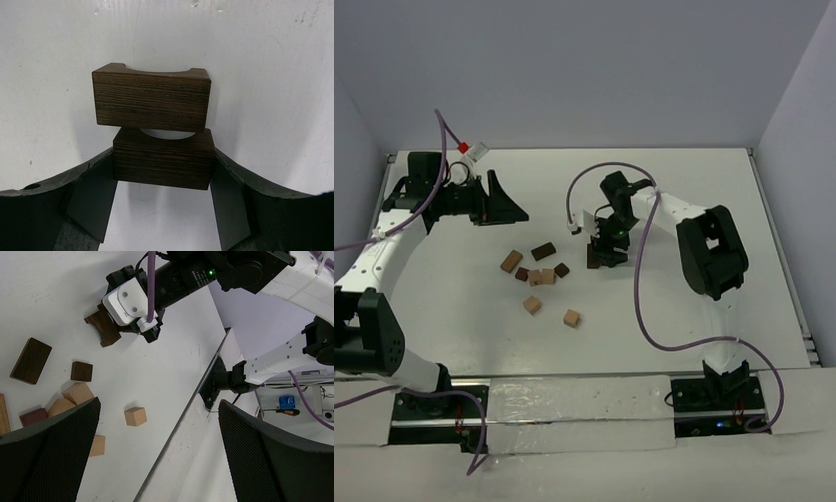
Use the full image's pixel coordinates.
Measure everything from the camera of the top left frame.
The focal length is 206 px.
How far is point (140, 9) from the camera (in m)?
0.112
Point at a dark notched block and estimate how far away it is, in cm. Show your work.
Pixel: (162, 159)
Edge pixels: (113, 157), (214, 159)
Apparent size = √((214 - 113)² + (159 - 157)²) = 101 px
True size ≈ 6.0 cm
Depth = focal length · true size / apparent size = 206 · 6.0 / 101 = 12.2 cm
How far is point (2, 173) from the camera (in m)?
0.170
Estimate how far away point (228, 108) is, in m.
0.134
